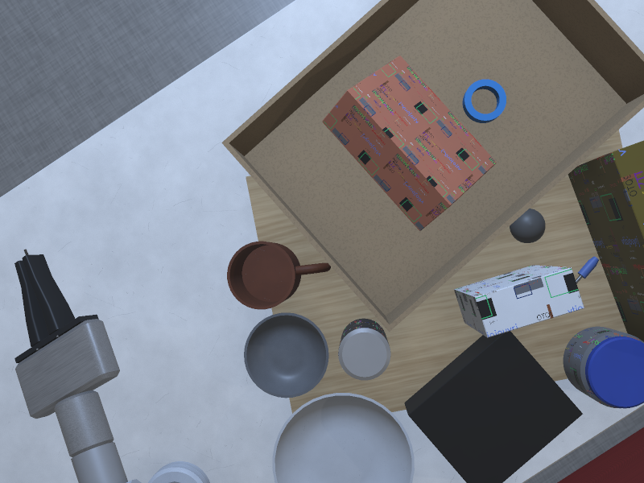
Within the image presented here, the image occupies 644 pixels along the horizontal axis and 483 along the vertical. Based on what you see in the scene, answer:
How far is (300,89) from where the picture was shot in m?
0.910

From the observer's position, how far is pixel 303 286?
0.983 metres

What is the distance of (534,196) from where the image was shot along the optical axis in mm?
864

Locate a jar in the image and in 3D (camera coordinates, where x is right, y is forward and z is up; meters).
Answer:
(606, 366), at (0.293, 0.867, -0.129)

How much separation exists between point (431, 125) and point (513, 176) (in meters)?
0.132

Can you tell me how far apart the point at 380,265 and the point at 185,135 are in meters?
0.276

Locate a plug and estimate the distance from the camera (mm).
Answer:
(587, 268), 959 mm

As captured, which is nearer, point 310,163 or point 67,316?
point 67,316

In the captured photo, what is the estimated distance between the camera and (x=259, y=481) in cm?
98.3

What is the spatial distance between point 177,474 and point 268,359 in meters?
0.164

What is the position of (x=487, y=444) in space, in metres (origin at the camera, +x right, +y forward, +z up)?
(0.176, 0.895, -0.216)

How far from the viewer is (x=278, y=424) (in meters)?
0.984

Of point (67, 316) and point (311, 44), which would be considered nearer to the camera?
point (67, 316)

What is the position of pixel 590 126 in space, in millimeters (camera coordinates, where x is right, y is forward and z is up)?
(309, 968, 132)

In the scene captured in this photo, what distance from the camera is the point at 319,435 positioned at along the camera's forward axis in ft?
3.201

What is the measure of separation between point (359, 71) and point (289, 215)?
221 mm

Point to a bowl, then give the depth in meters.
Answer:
[286, 355], 0.979 meters

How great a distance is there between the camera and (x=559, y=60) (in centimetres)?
97.1

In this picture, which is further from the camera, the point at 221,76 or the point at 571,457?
the point at 571,457

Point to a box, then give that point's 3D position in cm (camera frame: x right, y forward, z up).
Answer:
[408,142], at (9.0, 87.8, 10.4)

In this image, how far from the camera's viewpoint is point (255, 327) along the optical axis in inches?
37.65
